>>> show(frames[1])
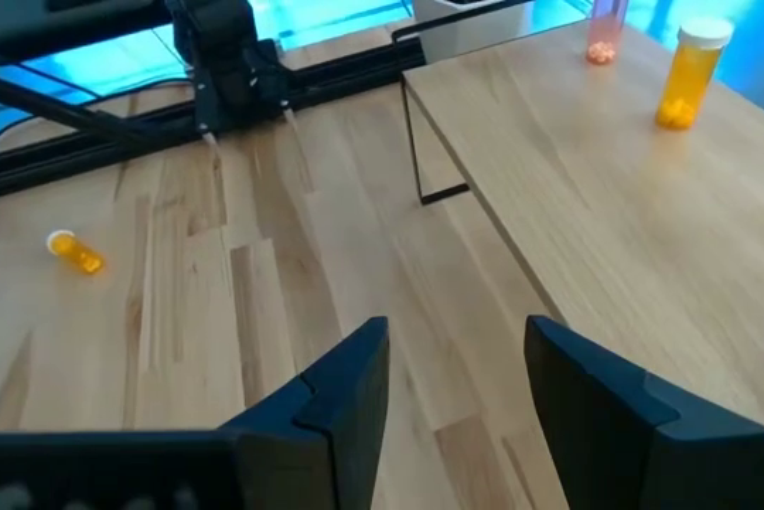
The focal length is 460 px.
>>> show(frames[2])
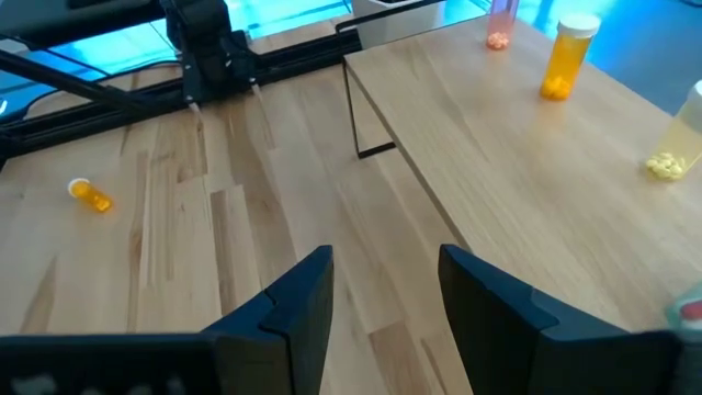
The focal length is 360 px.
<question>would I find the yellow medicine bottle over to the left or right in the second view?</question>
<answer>right</answer>
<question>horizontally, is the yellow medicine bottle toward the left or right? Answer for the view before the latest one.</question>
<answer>right</answer>
